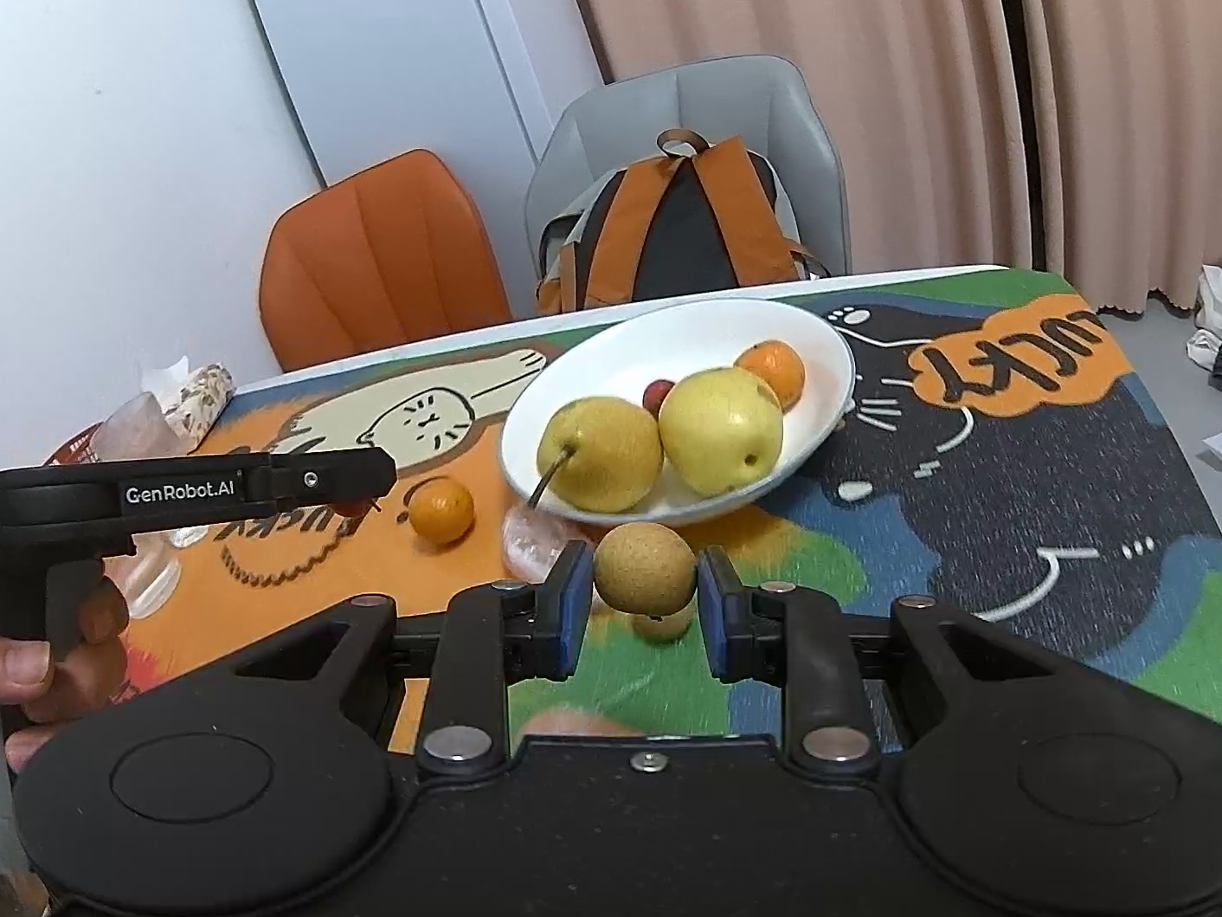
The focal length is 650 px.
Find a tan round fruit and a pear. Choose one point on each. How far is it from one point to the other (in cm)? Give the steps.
Tan round fruit: at (641, 566), depth: about 13.4 cm
Pear: at (608, 437), depth: about 30.0 cm
Offset in the image plane: about 2.5 cm
Depth offset = 30.0 - 13.4 = 16.6 cm
Total distance = sqrt(offset in the image plane^2 + depth offset^2) = sqrt(2.5^2 + 16.6^2) = 16.8 cm
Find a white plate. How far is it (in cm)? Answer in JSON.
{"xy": [695, 336], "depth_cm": 44.3}
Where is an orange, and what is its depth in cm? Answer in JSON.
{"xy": [440, 508], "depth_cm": 36.1}
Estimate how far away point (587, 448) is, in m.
0.29
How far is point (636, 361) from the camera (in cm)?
44.7
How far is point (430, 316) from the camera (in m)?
1.19
